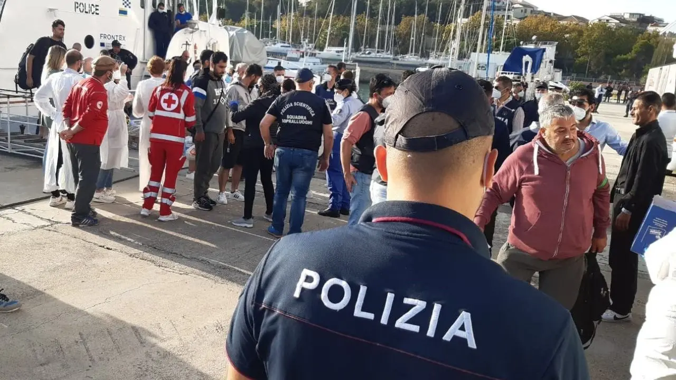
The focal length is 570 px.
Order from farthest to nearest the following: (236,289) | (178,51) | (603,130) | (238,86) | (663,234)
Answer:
(178,51), (238,86), (603,130), (236,289), (663,234)

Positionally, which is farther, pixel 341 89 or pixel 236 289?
pixel 341 89

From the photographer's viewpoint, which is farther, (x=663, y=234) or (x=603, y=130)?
(x=603, y=130)

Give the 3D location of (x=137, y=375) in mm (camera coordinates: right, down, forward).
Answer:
(-1280, 1183, 3658)

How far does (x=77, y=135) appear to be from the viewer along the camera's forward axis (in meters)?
6.26

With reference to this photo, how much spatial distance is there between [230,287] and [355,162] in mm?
1827

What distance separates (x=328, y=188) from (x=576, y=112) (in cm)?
344

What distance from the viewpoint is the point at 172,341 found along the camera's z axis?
4137mm

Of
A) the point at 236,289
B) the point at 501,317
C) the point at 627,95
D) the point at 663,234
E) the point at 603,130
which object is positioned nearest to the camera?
the point at 501,317

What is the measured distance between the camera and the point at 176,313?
4.58 metres

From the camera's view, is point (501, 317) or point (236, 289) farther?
point (236, 289)

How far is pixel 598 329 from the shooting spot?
16.3ft

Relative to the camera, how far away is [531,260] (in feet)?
12.7

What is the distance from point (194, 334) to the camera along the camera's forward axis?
14.0ft

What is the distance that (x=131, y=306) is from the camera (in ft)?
15.1

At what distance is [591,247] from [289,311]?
354 centimetres

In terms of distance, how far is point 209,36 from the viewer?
15789 millimetres

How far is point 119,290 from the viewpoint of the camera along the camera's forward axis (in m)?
4.91

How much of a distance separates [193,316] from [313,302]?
3.55 m

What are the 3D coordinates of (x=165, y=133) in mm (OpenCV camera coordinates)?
(-2041, -666, 6797)

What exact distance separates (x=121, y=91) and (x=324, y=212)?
3.04 meters

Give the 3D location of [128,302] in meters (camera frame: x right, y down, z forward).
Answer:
(-1.71, 0.92, 4.68)

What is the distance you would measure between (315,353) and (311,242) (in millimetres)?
251
